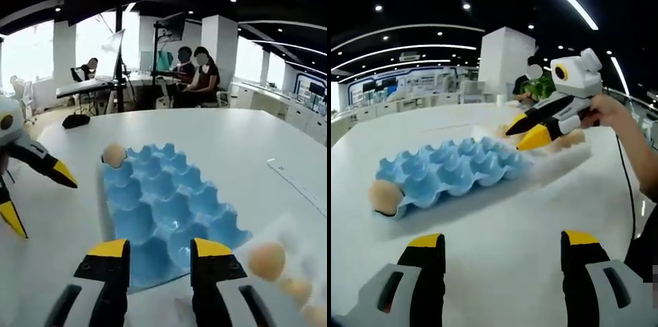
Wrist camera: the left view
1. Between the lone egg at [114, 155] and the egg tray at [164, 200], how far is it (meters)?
~0.116 meters
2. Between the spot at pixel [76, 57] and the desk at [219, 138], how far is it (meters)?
~4.467 meters
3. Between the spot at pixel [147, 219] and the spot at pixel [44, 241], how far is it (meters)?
~0.142 meters
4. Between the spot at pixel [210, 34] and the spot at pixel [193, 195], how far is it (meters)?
~4.555 meters
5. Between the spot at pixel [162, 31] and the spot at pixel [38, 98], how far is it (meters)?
~3.827 meters
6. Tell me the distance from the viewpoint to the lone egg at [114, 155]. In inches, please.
~10.2 inches
